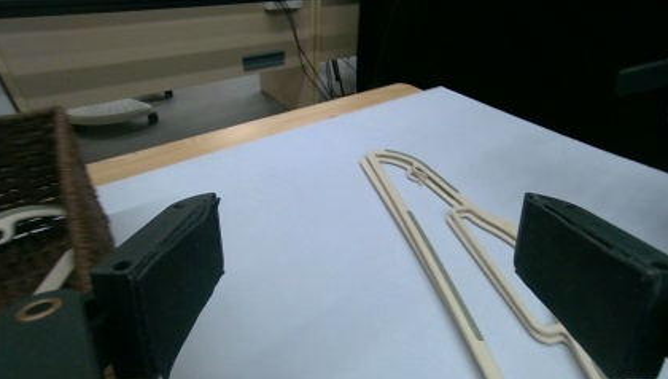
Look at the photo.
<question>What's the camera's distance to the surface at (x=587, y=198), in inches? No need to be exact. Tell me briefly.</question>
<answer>Relative to the camera, the surface at (x=587, y=198) sits at a depth of 17 in.</answer>
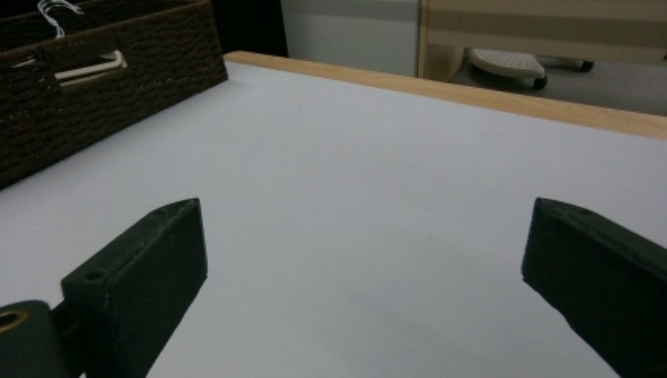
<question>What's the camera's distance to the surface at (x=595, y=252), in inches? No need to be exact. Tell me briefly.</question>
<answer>Relative to the camera, the surface at (x=595, y=252) sits at a depth of 3 in.</answer>
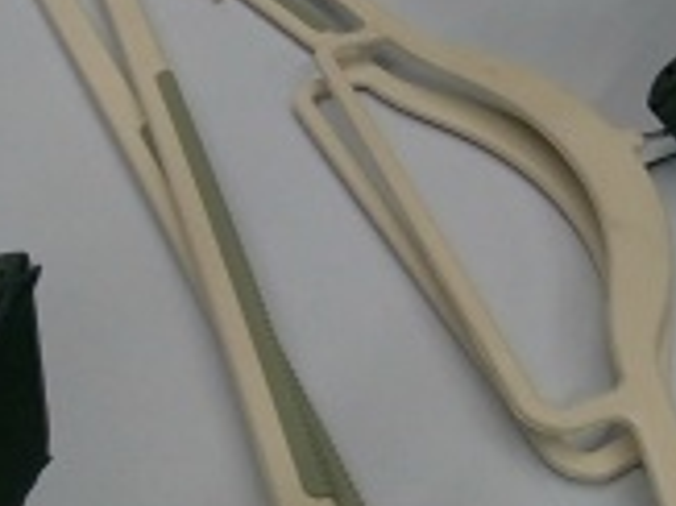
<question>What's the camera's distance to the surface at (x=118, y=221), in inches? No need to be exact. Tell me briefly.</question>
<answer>Relative to the camera, the surface at (x=118, y=221) sits at a depth of 10 in.</answer>
